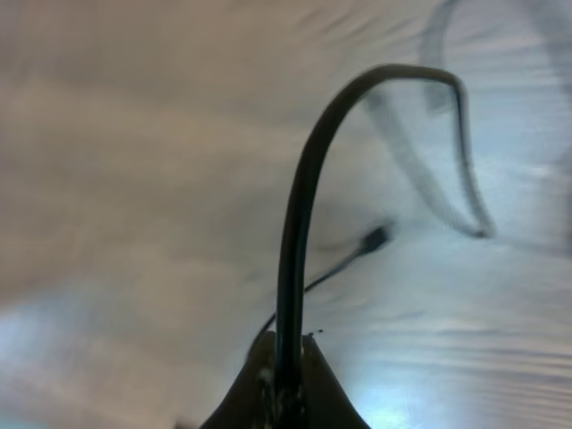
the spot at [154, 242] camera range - 45.1 centimeters
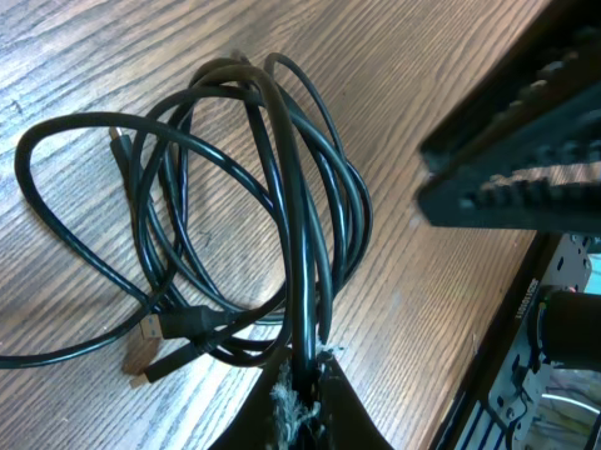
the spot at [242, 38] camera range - 23.7 centimeters
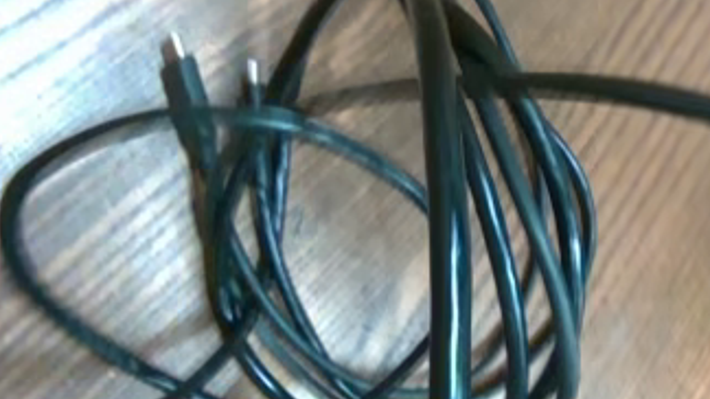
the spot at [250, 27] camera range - 22.2 centimeters
